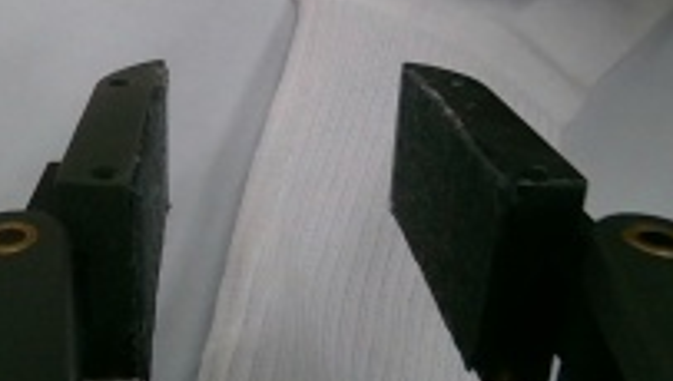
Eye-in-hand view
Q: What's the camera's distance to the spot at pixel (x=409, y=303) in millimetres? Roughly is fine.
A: 159 mm.
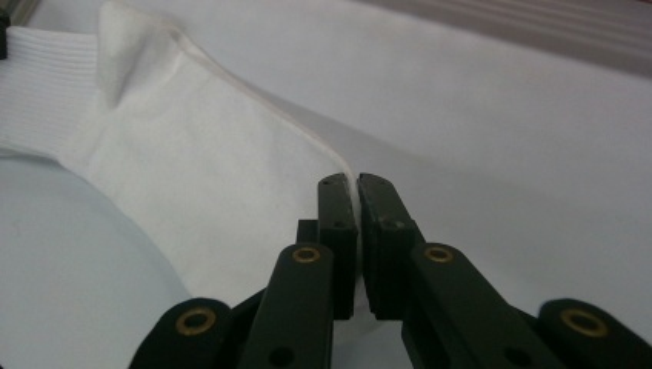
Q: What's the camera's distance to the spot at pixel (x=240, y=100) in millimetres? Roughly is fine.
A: 158 mm.
